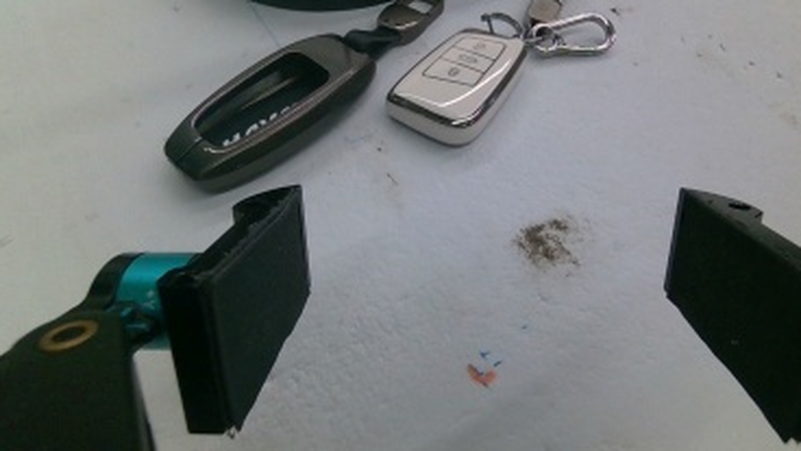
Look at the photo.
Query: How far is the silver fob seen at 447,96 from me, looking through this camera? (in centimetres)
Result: Roughly 19.0 centimetres from the viewpoint.
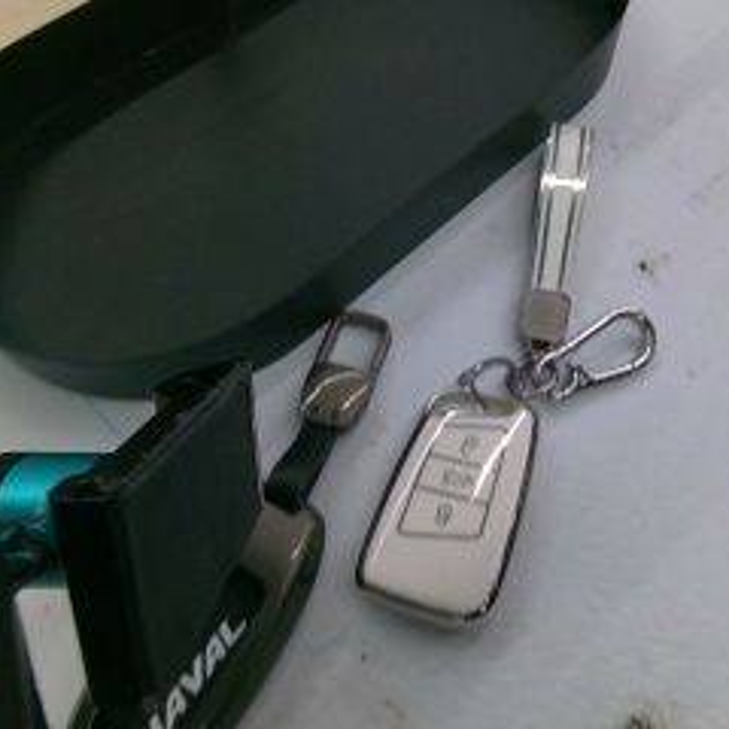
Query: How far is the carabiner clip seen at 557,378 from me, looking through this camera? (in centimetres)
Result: Roughly 21.8 centimetres from the viewpoint.
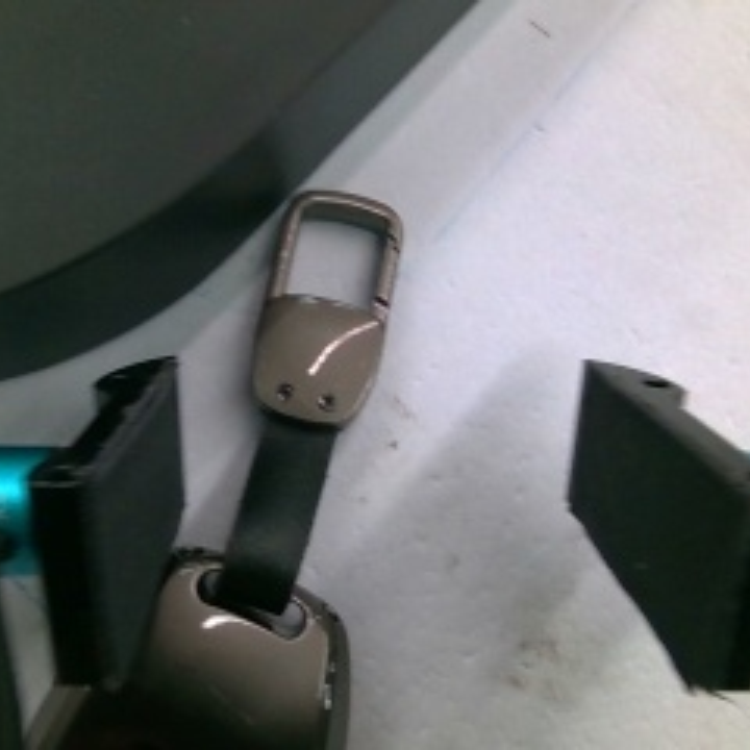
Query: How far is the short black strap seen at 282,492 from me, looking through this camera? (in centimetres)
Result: Roughly 9.9 centimetres from the viewpoint.
